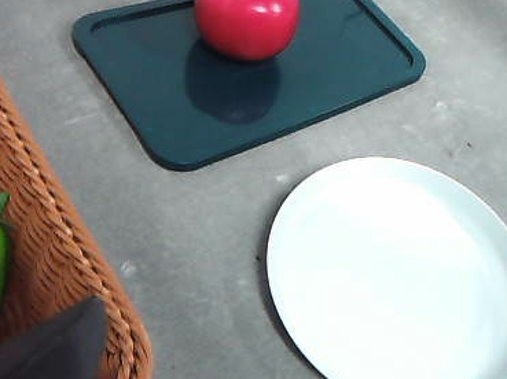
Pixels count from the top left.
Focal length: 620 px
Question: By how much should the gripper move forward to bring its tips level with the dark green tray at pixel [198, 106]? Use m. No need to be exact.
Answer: Around 0.36 metres to go.

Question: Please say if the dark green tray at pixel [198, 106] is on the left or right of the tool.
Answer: Left for the dark green tray at pixel [198, 106].

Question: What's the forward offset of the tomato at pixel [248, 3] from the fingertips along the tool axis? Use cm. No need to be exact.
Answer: Looks like 39 centimetres.

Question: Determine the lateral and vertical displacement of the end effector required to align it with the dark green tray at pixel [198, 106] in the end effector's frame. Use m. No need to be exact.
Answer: The gripper should go 0.11 metres left and 0.06 metres down.

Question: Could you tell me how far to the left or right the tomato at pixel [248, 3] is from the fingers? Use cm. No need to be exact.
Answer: My estimate is 7 centimetres left.

